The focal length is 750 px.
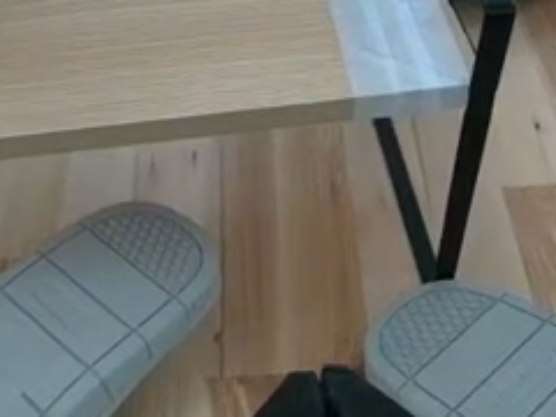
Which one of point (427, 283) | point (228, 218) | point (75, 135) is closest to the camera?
point (75, 135)

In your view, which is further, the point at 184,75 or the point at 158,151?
the point at 158,151

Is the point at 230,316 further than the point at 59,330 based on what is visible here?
Yes

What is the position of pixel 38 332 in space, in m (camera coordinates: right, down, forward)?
(-0.101, 0.052, 0.310)

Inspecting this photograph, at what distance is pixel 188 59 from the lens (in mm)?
301

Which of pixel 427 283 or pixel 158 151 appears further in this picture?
pixel 158 151

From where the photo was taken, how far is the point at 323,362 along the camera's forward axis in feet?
1.200

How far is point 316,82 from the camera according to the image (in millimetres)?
287

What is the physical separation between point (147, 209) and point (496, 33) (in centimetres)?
17.3

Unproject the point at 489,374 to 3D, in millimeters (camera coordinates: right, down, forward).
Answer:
(89, 70, 314)

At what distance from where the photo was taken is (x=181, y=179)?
1.509 feet

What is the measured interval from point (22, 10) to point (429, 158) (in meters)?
0.246

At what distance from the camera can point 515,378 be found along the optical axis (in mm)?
311

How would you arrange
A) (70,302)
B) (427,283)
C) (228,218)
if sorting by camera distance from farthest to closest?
(228,218), (427,283), (70,302)

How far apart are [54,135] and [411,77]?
0.440ft

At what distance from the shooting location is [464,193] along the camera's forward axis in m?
0.317

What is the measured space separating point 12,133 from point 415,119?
0.909 ft

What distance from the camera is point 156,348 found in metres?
0.311

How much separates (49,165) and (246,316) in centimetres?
17.6

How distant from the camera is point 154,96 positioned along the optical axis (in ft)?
0.944

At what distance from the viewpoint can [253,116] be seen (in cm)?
28.1

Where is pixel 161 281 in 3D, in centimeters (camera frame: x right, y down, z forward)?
(-5.1, 3.2, 32.3)

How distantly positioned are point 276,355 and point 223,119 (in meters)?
0.139
